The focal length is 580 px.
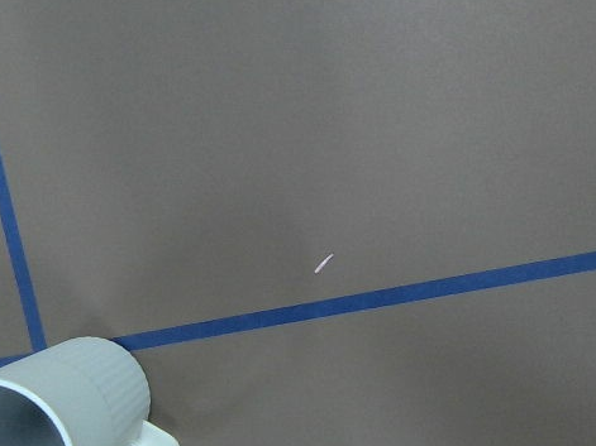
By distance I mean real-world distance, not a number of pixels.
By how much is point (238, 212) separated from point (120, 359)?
11.1 cm

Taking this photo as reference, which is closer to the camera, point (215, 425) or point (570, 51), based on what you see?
point (570, 51)

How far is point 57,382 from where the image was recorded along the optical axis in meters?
0.29

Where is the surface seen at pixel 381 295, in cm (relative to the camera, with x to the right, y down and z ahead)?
(4.8, 4.2, 33.5)

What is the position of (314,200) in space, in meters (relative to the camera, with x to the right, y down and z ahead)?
(0.010, -0.013, 0.339)

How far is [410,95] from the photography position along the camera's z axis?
32.7cm

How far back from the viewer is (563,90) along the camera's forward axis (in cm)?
31.5

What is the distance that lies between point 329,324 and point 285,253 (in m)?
0.05

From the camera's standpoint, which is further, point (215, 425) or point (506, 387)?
point (215, 425)

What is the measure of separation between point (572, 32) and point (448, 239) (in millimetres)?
129

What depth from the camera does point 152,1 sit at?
0.35 m

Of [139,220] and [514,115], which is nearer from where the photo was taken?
[514,115]

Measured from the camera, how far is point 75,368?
306 mm

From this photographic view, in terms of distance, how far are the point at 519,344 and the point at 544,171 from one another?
0.10m

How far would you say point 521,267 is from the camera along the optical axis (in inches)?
12.71

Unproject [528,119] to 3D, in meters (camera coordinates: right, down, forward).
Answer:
(0.126, -0.057, 0.319)

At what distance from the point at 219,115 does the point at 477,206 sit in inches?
6.17

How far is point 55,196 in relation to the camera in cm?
36.3

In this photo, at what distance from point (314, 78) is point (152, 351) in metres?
0.19

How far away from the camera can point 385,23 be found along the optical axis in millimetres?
328

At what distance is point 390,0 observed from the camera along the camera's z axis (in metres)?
0.33
